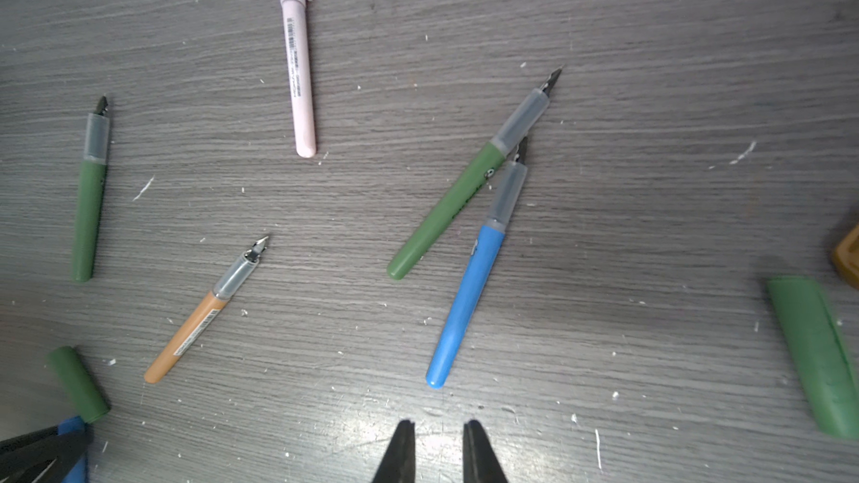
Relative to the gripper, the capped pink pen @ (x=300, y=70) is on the left.
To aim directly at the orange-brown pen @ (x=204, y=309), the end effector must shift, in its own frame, down.
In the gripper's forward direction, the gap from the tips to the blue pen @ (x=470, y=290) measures 0.070 m.
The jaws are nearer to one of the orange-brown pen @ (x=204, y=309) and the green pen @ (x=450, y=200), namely the green pen.
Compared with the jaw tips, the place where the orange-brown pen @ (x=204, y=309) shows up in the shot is higher.
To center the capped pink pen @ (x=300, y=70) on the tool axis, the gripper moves 0.083 m left and 0.091 m up.
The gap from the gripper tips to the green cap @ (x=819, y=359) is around 0.144 m.
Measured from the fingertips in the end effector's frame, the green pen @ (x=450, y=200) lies 0.001 m right, 0.038 m up and 0.091 m forward.
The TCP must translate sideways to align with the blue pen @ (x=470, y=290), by 0.011 m right.
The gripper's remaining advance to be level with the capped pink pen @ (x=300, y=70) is 0.141 m.
